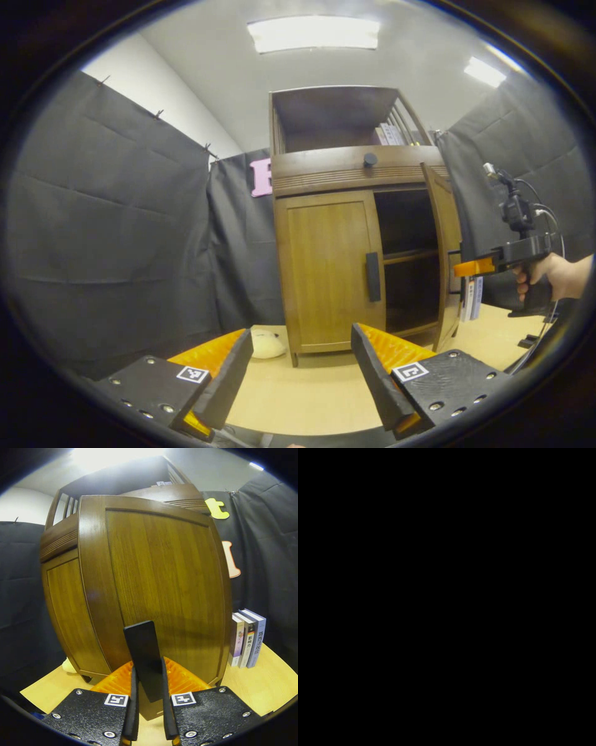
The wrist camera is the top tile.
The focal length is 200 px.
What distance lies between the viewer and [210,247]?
1.217 m

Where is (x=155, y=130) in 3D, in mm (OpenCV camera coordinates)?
(-957, -717, 935)

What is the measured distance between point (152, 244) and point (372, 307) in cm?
104.4

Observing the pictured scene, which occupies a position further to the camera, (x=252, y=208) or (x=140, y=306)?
(x=252, y=208)

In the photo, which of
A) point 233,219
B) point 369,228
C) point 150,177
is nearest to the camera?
point 369,228

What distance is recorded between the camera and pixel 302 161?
488 millimetres

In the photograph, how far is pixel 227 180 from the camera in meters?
1.294

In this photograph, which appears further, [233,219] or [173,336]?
[233,219]

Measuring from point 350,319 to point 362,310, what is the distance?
1.55 inches

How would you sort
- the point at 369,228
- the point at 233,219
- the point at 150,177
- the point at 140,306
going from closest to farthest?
1. the point at 369,228
2. the point at 140,306
3. the point at 150,177
4. the point at 233,219

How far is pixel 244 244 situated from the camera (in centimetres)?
119.2

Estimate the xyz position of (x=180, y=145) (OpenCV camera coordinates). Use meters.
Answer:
(-0.878, -0.669, 1.204)

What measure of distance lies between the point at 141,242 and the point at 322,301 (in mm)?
917

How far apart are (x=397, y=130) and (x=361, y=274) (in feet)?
2.161

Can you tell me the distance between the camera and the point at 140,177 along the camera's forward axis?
0.818 meters

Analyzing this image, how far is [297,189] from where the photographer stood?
1.565 ft

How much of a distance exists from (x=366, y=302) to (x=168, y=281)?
0.994 m

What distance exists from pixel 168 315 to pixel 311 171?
1.046 meters

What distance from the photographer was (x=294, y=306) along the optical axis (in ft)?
1.427

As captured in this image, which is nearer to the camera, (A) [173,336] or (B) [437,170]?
(B) [437,170]

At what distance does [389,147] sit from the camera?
1.525 ft

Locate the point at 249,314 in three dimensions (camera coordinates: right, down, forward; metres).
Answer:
(-0.307, 0.644, 1.113)

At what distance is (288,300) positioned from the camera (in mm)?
439
